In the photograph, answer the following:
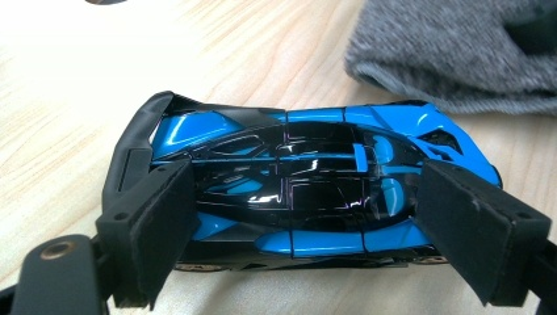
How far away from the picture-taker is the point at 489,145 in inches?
5.80

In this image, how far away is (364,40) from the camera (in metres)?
0.14

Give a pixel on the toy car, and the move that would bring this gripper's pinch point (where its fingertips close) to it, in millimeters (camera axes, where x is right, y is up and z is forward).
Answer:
[296,184], offset (-3, -2, -9)

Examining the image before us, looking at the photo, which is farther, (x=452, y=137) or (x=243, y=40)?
(x=243, y=40)

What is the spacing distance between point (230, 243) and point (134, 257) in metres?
0.04

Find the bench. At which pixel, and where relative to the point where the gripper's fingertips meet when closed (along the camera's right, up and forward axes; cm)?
(79, 85), offset (-13.0, 5.1, 5.7)

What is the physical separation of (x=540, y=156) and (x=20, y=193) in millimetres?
259

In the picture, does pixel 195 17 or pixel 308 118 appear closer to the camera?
pixel 308 118

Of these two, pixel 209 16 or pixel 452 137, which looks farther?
pixel 209 16

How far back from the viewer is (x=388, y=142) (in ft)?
0.38

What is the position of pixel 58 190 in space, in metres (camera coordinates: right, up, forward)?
(-0.107, -0.016, 0.138)

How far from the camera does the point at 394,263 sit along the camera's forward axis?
11.0cm

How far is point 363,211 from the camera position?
4.06 inches

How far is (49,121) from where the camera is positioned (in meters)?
0.16

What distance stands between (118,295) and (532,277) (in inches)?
3.49

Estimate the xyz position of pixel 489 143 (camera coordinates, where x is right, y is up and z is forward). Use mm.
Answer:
(110, 7, 148)

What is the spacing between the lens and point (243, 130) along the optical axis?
0.12 m

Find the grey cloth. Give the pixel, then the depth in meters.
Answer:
(460, 53), 0.131 meters

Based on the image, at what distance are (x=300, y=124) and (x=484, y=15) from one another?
104mm

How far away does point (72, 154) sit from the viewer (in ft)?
0.48
